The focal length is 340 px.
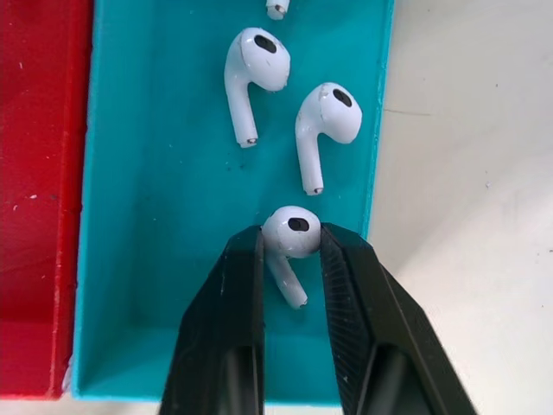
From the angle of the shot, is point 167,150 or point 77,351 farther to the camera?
point 167,150

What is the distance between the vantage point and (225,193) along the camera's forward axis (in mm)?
114

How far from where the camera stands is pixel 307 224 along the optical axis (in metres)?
0.098

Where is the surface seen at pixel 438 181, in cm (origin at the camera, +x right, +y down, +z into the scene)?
(6.0, -0.9, 12.2)

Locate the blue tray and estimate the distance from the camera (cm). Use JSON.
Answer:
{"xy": [156, 216], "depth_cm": 11.3}

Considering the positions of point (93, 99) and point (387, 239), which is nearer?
point (93, 99)

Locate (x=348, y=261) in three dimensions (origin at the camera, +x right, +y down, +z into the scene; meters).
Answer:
(0.017, 0.012, 0.074)

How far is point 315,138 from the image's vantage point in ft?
0.351

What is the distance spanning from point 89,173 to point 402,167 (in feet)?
0.320

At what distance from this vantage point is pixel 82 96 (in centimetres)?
8.1

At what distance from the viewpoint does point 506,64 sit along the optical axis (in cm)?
12.1

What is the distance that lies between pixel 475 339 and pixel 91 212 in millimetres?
137

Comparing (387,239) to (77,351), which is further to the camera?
(387,239)

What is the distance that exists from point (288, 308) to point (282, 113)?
64 millimetres

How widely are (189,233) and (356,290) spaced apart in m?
0.065

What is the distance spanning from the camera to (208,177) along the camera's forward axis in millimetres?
114

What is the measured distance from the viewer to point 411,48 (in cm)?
11.6

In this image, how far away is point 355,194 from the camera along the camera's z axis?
11.8 centimetres
